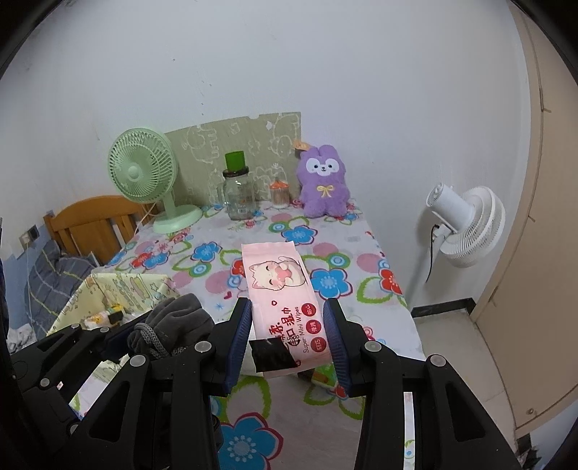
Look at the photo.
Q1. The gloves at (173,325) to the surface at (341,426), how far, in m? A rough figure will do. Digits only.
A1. 0.21

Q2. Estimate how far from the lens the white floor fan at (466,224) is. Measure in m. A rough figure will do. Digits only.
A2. 0.52

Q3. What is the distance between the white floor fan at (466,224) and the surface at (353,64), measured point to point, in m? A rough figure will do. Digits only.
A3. 0.59

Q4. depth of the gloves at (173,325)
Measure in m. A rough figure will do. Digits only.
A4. 0.11

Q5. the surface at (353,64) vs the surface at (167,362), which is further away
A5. surface at (353,64)

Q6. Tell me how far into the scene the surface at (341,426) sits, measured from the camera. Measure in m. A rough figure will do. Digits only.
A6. 0.18

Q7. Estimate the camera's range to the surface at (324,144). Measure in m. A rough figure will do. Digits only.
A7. 0.62

